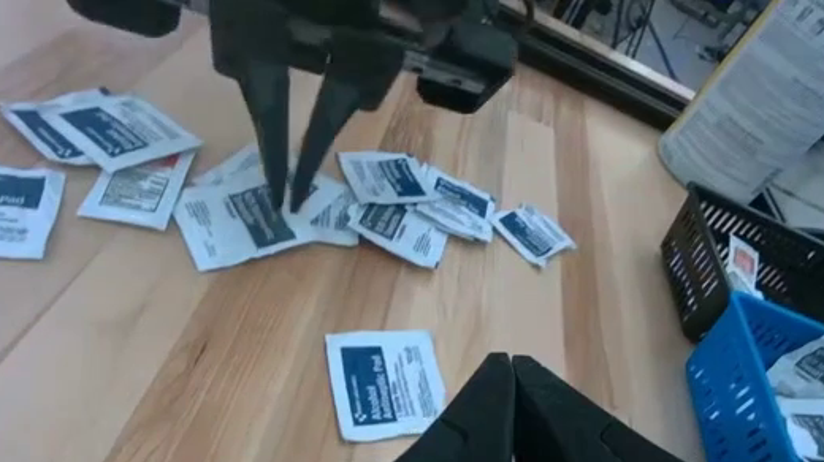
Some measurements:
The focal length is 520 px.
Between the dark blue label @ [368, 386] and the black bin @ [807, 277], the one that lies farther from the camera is the black bin.
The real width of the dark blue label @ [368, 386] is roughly 1.7cm.
